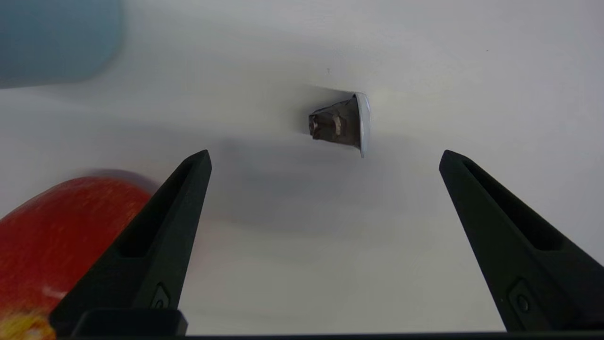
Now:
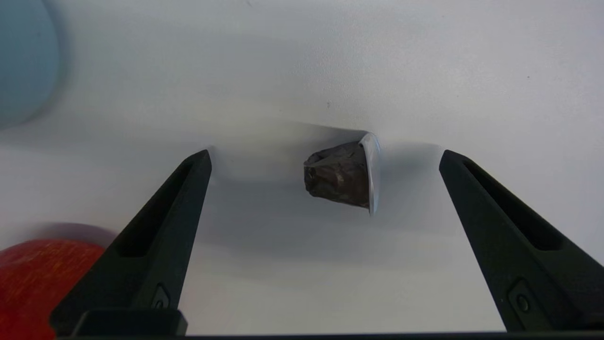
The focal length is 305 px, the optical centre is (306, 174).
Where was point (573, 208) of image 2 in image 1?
[533, 165]
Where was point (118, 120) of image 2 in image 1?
[157, 79]
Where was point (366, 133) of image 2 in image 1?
[359, 93]
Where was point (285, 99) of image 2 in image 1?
[293, 65]
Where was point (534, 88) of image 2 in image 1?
[495, 60]
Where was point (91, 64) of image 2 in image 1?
[138, 33]
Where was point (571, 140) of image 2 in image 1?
[528, 105]
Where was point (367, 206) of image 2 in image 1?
[358, 145]
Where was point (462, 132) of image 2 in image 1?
[438, 96]
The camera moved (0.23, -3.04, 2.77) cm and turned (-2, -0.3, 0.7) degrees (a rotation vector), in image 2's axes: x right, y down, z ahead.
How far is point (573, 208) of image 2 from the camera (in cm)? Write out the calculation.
Same point in image 1: (533, 165)
Lens distortion: small
Corrected for the turn = (533, 165) rotated by (2, 0.3, -0.7) degrees = (536, 151)
Shift in y = 151 − 208 = -57 px
Pixels from centre = 151 − 174 = -23 px
Depth = (focal length × move down − pixels from centre × move ahead) ÷ shift = (305 × (-3.04) − (-23) × 2.77) ÷ (-57) = (-927.2 − (-63.71)) ÷ (-57) = -863.49 ÷ (-57) = 15.1 cm
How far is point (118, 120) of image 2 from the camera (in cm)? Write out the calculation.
Same point in image 1: (157, 79)
Lens distortion: small
Corrected for the turn = (157, 79) rotated by (2, 0.3, -0.7) degrees = (156, 69)
Shift in y = 69 − 120 = -51 px
Pixels from centre = 69 − 174 = -105 px
Depth = (focal length × move down − pixels from centre × move ahead) ÷ shift = (305 × (-3.04) − (-105) × 2.77) ÷ (-51) = (-927.2 − (-290.85)) ÷ (-51) = -636.35 ÷ (-51) = 12.5 cm
